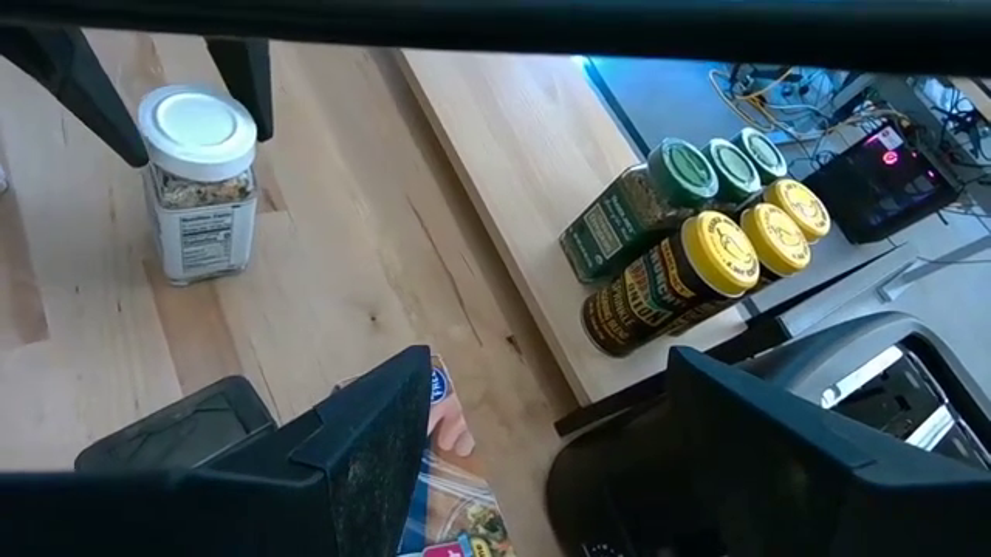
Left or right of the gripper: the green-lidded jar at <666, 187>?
Right.
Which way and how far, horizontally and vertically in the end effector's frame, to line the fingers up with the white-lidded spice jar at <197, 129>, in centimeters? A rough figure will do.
14 centimeters left; 4 centimeters up.
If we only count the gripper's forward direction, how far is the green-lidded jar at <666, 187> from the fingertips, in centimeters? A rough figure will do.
20 centimeters.
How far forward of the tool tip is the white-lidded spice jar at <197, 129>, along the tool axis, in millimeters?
125 millimeters.
